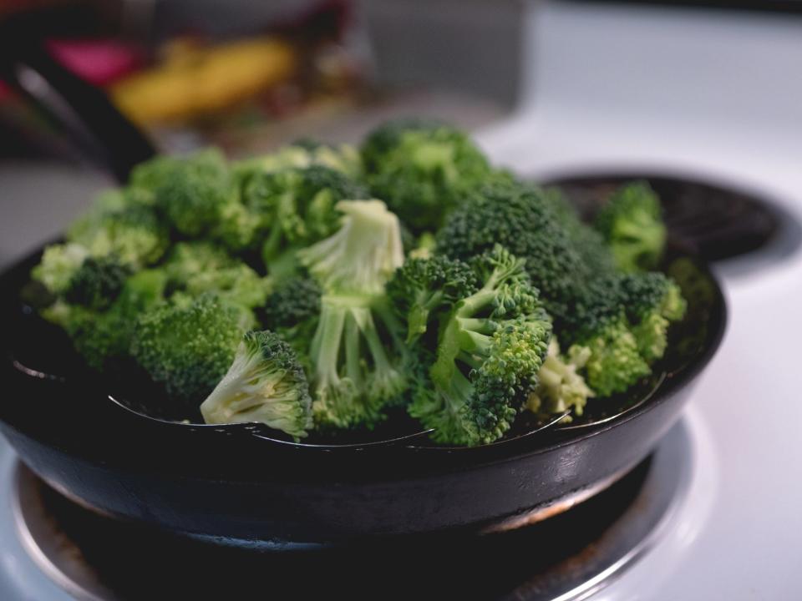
Please tell me how long the broccoli at column 355, row 317 is. No need to be exact.
8 centimeters.

From the camera, how far is the broccoli at column 355, row 317? No need to be exact.
38 centimeters.

